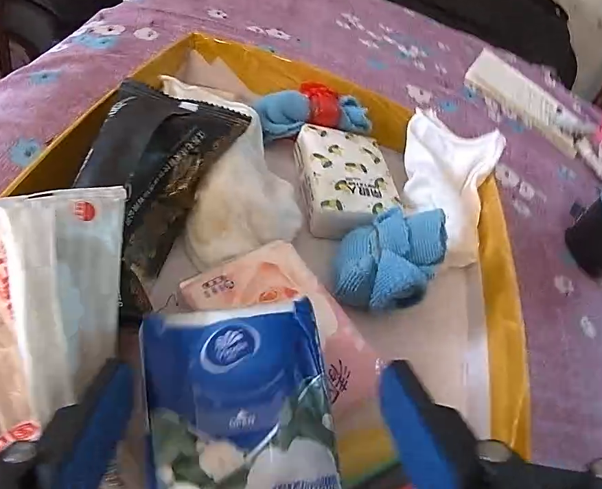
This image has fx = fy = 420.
| nearer the camera, the small floral pack near (x=346, y=184) or the spot at (x=82, y=446) | the spot at (x=82, y=446) |
| distance camera to the blue tissue pack near (x=243, y=414) | 11.3 centimeters |
| the white packet near (x=33, y=301) distance to camera | 9.9 centimeters |
